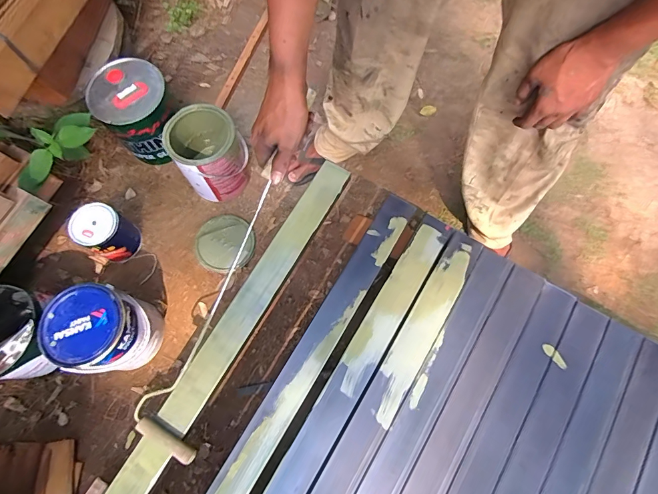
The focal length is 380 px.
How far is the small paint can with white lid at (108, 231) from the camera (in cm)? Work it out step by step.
Opposite edges: (71, 214), (140, 249)
Actual size ~ 18.9 cm
Size in the image = sqrt((140 - 71)**2 + (249 - 214)**2) = 77 px
Distance from the camera = focal length * actual size / size in the image = 380 * 18.9 / 77 = 93.3 cm
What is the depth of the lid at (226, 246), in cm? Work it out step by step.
Opposite edges: (194, 244), (255, 244)
Actual size ~ 15.9 cm
Size in the image = 255 - 194 = 61 px
Distance from the camera = focal length * actual size / size in the image = 380 * 15.9 / 61 = 99.0 cm
